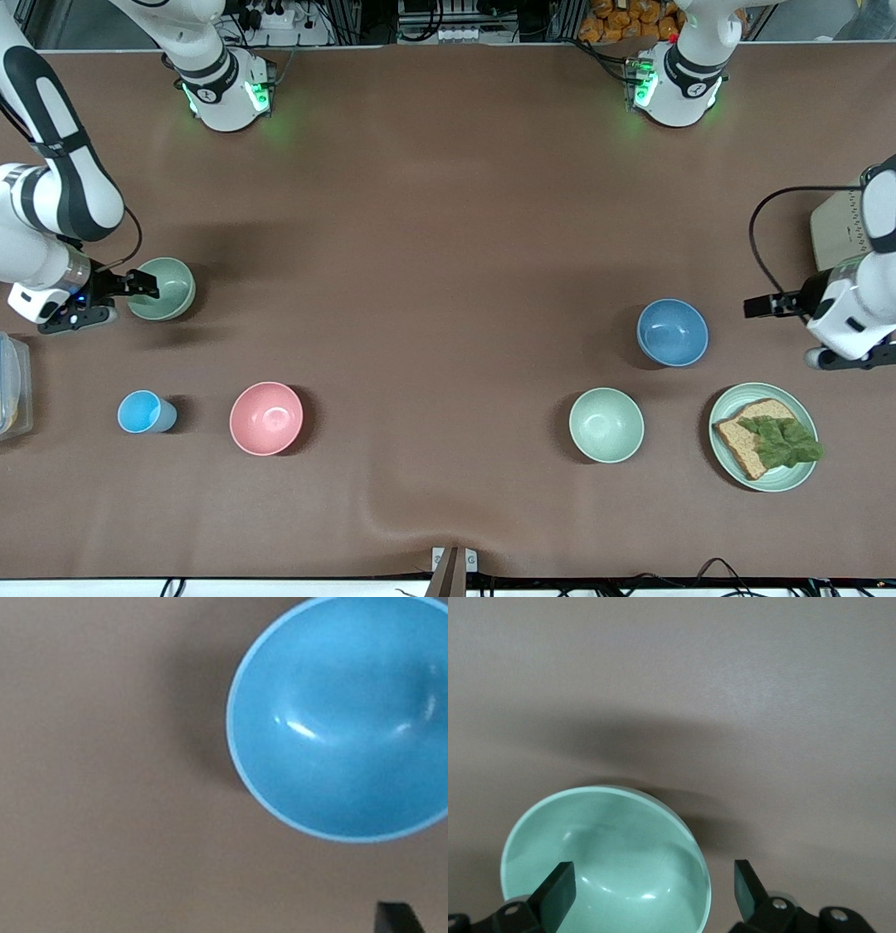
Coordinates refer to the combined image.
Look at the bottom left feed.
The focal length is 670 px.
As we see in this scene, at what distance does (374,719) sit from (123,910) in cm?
20.4

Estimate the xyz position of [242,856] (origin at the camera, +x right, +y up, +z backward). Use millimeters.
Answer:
(12, -56, -428)

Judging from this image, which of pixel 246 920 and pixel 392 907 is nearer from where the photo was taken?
pixel 392 907

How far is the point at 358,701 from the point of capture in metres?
0.37

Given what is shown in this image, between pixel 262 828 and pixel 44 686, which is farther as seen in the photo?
pixel 262 828

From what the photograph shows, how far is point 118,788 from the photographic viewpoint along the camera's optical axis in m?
0.41

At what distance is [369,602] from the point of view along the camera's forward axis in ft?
1.05

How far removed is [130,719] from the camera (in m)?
0.39

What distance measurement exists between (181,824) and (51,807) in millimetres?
79

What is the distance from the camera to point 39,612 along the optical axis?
355mm

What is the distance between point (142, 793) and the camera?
0.41m

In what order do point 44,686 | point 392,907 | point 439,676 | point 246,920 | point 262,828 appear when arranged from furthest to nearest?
point 246,920, point 262,828, point 44,686, point 439,676, point 392,907

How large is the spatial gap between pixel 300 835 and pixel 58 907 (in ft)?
0.53

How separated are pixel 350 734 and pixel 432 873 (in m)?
0.12

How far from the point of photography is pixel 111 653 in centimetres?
36.6

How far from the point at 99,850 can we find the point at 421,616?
0.24 meters

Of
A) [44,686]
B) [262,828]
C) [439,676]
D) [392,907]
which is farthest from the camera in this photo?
[262,828]

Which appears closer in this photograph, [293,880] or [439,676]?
[439,676]

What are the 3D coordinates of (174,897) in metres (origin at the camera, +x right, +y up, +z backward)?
(-0.032, -0.083, -0.442)

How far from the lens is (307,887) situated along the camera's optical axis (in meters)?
0.44

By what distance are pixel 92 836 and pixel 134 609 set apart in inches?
5.75

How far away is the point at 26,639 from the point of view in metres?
0.36

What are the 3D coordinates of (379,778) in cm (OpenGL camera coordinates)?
(8.6, -0.6, -37.3)
